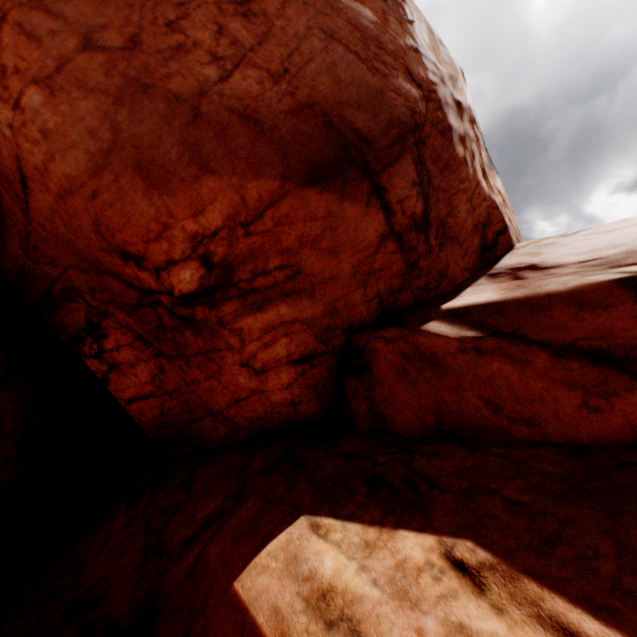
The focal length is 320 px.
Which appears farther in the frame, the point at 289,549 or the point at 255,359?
the point at 255,359

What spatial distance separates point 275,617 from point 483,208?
318 inches

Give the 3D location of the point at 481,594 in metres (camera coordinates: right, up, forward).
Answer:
(1.39, -2.36, 2.72)

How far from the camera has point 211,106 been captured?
185 inches

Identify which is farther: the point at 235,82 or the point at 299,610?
the point at 235,82

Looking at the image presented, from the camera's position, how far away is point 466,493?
11.8ft

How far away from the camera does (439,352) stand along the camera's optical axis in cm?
487

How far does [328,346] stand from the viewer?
238 inches

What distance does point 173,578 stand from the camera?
12.1ft

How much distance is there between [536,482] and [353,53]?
6647 millimetres

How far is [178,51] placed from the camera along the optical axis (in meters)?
4.82

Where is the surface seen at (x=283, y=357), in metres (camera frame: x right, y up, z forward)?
(-0.60, -0.67, 5.43)

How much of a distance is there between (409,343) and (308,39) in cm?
520

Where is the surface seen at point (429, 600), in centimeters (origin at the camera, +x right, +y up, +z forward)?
(96, -244, 275)

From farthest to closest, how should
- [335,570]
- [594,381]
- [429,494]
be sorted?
[594,381], [429,494], [335,570]

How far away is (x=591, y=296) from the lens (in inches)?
178

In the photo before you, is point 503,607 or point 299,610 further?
point 299,610

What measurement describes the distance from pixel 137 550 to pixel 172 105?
6.47 metres

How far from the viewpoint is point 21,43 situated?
4105 millimetres

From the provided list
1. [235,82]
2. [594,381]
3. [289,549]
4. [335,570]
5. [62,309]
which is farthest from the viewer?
[62,309]

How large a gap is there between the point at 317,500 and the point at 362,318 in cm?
333

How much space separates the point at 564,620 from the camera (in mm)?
2449

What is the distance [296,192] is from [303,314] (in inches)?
76.7
